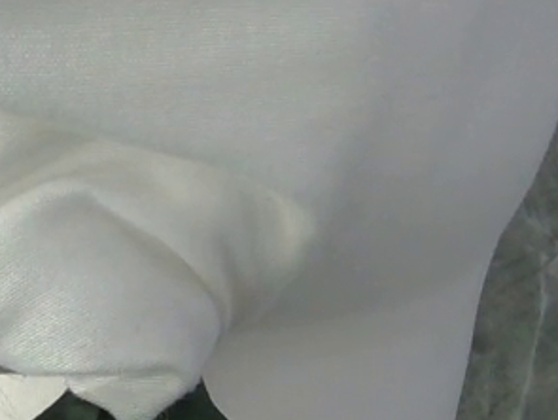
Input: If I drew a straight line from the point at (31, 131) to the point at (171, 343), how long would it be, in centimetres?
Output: 3.8 cm
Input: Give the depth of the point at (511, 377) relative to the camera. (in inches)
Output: 20.7 in
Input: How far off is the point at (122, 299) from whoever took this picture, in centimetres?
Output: 10.7 cm
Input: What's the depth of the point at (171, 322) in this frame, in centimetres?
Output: 11.1 cm
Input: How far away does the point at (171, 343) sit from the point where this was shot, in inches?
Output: 4.3 in
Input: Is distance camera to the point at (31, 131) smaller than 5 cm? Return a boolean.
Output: false
